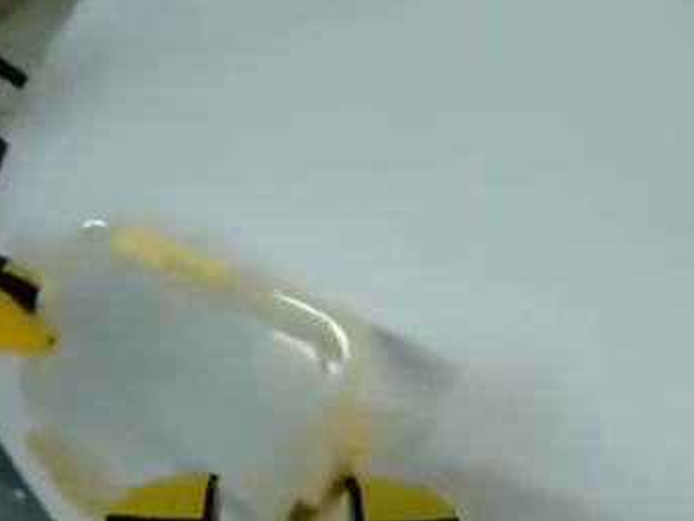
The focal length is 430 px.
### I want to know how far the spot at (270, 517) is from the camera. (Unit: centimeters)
18.7cm

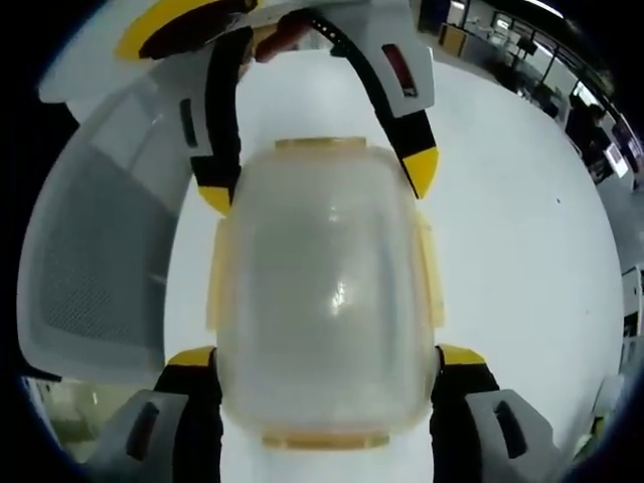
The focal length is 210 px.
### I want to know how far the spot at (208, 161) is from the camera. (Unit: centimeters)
9.0cm

